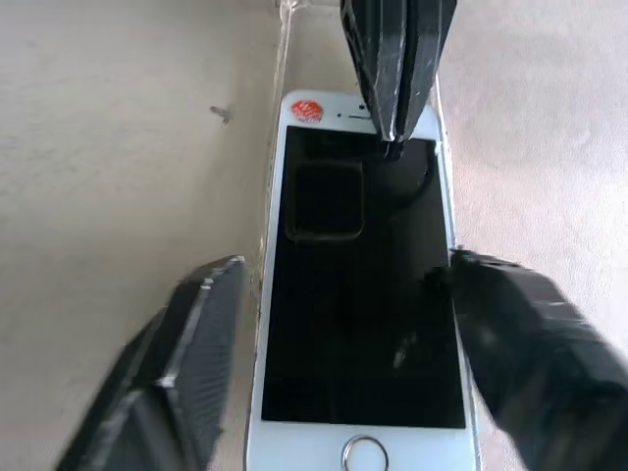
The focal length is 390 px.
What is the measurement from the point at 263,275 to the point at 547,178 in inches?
4.23

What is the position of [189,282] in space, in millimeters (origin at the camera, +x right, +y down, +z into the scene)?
(-24, 10, 79)

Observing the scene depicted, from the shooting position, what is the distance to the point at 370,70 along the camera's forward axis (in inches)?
4.23

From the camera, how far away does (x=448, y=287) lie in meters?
0.10

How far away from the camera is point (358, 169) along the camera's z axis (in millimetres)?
122

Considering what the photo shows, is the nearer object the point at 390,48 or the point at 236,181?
the point at 390,48

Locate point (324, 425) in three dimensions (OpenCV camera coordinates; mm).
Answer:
(3, 44, 89)

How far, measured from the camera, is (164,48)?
144mm

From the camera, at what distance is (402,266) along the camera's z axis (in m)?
0.11

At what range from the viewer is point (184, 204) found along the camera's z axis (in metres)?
0.13

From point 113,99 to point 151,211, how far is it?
46 mm

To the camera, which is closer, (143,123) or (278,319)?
(278,319)

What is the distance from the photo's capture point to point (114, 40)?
0.14 m

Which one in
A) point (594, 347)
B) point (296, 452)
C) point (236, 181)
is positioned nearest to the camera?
point (594, 347)

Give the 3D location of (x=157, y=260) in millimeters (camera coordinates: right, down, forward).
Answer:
(-47, 8, 120)

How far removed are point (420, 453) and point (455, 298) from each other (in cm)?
3.7

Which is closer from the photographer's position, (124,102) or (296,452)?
(296,452)

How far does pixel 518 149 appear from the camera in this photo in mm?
141

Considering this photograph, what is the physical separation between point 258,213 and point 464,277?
66mm

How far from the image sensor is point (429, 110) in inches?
5.32

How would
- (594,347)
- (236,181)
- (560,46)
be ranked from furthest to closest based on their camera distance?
(560,46) → (236,181) → (594,347)

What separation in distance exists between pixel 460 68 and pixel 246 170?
9.4 centimetres
